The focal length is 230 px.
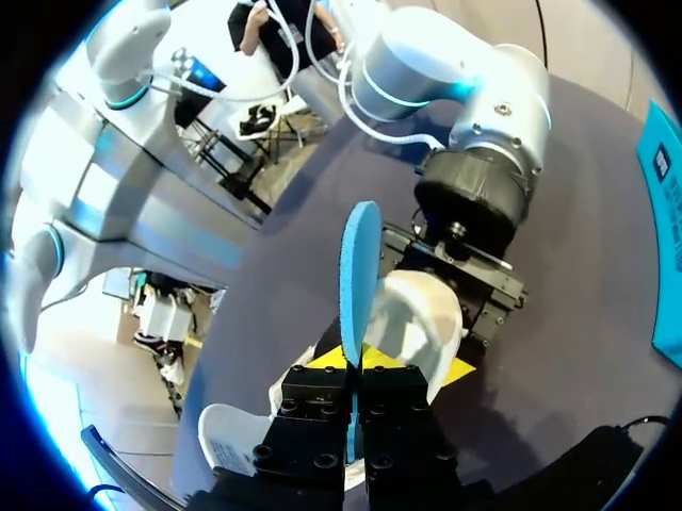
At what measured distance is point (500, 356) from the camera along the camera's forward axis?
0.545 ft

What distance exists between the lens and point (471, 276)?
14.9cm

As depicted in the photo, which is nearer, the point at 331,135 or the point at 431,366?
the point at 431,366

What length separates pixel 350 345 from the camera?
9.0 cm

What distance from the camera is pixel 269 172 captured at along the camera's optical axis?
2.002 metres

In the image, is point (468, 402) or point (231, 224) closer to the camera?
point (468, 402)

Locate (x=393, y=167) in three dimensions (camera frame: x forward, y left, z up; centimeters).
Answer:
(30.3, -5.5, 13.7)

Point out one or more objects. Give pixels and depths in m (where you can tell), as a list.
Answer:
- insole [360,266]
- shoe [421,315]: 0.101 m

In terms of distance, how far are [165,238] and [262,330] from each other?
44.5cm

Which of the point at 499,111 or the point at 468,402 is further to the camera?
the point at 468,402

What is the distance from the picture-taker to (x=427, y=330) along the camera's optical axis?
103 mm

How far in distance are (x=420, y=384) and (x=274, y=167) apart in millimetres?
2316

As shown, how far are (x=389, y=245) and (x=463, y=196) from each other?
9.9 centimetres

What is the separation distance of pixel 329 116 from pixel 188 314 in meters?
2.114

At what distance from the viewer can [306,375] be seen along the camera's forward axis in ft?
0.272

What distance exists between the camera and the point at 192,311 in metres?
1.778

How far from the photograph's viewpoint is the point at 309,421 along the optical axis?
6.3 cm

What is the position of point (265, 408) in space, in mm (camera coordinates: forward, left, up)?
(244, 124, -203)
